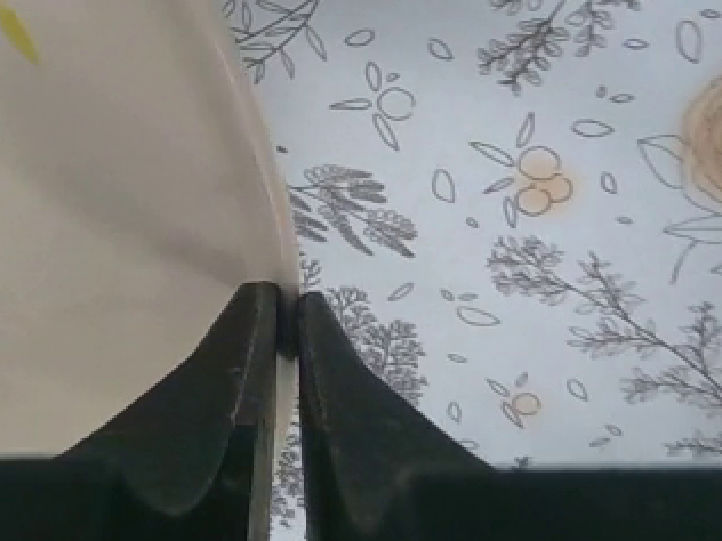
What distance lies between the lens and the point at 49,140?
0.145 m

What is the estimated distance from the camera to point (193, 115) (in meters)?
0.139

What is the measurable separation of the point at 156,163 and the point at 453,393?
13.0 centimetres

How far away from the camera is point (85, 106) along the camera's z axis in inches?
5.53

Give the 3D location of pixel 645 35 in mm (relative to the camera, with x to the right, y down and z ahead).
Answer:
(62, -51, 196)

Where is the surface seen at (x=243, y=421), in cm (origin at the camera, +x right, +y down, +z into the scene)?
(-1.3, 1.6, 9.7)

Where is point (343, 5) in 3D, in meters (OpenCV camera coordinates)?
(-0.004, -0.058, 0.194)

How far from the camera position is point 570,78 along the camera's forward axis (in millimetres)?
202

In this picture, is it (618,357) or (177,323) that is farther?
(618,357)

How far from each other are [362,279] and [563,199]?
5.3 centimetres

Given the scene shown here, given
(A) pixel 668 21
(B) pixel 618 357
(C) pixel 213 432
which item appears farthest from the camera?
(B) pixel 618 357

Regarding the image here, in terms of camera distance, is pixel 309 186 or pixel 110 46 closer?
pixel 110 46

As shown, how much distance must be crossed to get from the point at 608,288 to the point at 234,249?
11.4cm

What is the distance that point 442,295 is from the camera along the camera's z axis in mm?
233

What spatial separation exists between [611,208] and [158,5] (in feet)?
0.423

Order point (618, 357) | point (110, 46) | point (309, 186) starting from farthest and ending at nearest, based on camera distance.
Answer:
point (618, 357)
point (309, 186)
point (110, 46)

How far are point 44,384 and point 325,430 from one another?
107 millimetres

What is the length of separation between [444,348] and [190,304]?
3.82 inches

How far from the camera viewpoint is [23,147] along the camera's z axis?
14.7cm

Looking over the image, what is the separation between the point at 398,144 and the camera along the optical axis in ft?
0.693

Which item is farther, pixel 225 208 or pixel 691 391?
pixel 691 391

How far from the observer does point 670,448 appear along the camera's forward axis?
258 millimetres

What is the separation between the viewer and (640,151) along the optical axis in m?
0.211
